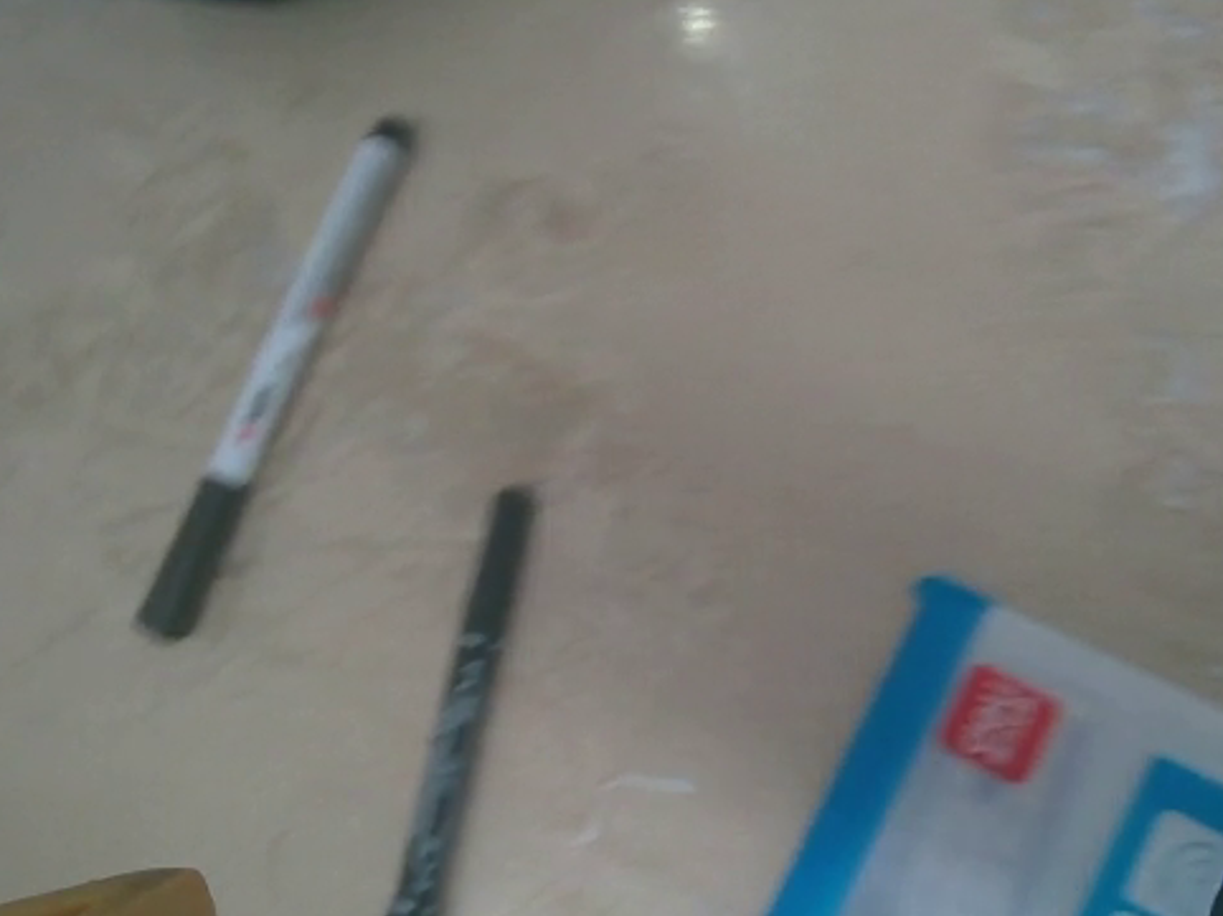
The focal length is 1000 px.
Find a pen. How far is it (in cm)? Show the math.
Location: (186, 577)
Edge pixels: (159, 634), (395, 117)
Size in the image = √((395 - 159)² + (634 - 117)²) = 568 px
Actual size ≈ 14.5 cm
Distance from the camera = focal length · actual size / size in the image = 1000 · 14.5 / 568 = 25.5 cm
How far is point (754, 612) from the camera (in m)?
0.211
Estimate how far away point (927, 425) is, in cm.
20.9
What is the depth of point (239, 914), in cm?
23.0
